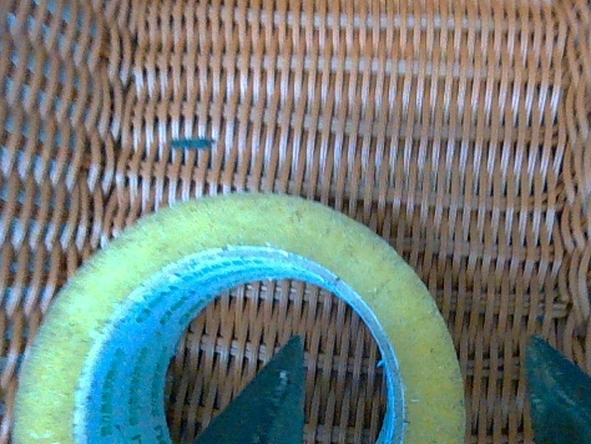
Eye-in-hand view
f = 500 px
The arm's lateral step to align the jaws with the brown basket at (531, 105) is 5 cm to the right.
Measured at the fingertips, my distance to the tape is 8 cm.
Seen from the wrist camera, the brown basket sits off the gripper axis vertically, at 2 cm up.
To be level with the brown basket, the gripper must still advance 11 cm.
